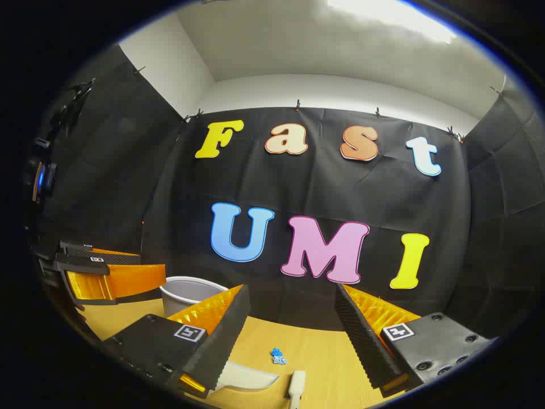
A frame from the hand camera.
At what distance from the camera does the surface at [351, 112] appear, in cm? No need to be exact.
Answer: approximately 90 centimetres
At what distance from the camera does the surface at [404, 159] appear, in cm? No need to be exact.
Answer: approximately 71 centimetres
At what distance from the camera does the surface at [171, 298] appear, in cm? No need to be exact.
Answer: approximately 33 centimetres
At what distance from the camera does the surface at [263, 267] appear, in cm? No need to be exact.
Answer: approximately 73 centimetres
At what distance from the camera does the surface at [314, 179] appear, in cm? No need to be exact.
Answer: approximately 79 centimetres
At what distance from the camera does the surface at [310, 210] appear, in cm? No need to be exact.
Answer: approximately 75 centimetres
